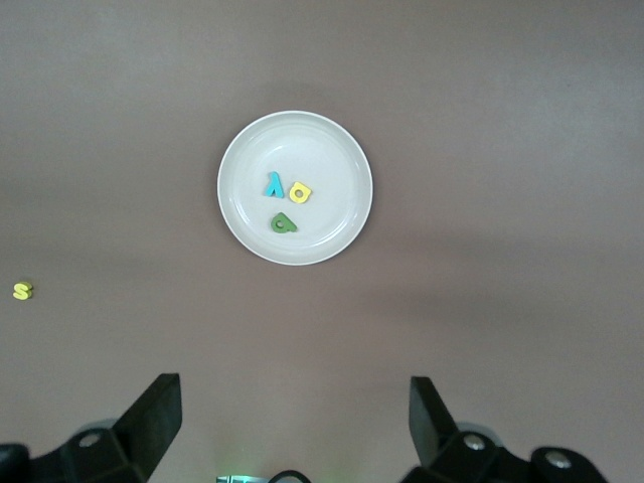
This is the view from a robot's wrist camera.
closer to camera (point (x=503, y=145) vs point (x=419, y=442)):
point (x=419, y=442)
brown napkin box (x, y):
not visible
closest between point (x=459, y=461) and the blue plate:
not in frame
